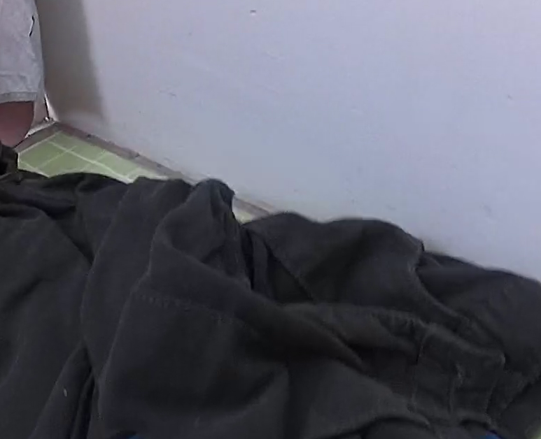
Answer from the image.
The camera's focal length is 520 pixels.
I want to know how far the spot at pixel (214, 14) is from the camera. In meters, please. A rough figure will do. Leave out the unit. 0.34
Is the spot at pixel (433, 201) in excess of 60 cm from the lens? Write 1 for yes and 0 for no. 0
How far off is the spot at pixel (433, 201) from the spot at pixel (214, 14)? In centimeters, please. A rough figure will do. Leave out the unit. 19
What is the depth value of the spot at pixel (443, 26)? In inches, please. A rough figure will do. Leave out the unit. 9
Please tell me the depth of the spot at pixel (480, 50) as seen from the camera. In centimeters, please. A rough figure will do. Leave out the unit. 23
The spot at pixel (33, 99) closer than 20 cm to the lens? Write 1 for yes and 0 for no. 0
